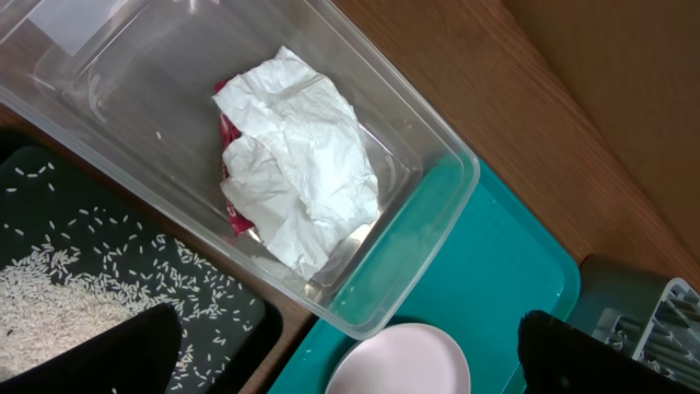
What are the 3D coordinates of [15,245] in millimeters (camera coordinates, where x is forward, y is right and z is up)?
(277, -265, -37)

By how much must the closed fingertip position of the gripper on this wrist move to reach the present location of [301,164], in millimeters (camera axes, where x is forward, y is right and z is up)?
(208, -42, 62)

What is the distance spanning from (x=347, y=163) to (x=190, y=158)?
14.1 cm

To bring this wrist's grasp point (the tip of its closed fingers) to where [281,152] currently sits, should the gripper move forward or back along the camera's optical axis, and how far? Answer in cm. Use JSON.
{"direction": "forward", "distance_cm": 20.0}

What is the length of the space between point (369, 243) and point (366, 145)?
10.4 cm

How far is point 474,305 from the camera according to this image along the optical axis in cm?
44.4

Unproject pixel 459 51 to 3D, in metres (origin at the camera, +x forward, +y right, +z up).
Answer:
(0.422, 0.129, 0.174)

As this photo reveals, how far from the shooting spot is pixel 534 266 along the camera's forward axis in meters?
0.476

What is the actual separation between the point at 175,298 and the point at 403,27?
362 millimetres

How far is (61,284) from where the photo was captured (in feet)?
0.947

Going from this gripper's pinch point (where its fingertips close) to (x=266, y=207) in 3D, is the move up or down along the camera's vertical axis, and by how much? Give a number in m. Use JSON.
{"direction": "up", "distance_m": 0.026}

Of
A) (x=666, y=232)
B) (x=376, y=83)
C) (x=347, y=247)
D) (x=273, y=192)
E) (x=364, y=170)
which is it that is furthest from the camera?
(x=666, y=232)

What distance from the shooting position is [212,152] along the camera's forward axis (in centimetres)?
32.5

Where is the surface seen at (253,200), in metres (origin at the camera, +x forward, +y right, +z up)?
(0.290, -0.080, -0.002)

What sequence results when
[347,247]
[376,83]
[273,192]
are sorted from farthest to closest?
[347,247], [376,83], [273,192]

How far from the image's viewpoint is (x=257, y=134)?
0.941ft

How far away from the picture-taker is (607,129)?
50.6 centimetres

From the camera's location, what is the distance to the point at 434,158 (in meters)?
0.386

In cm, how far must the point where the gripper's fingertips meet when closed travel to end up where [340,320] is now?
19.0

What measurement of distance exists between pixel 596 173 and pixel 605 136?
2.19 inches

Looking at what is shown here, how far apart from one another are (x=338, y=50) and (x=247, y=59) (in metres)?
0.088

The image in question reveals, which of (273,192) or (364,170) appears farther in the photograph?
(364,170)

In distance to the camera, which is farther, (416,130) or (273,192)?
(416,130)

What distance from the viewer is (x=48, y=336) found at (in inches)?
11.28

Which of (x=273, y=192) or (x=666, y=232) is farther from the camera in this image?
(x=666, y=232)

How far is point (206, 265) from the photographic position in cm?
32.9

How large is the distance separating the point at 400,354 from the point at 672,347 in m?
0.397
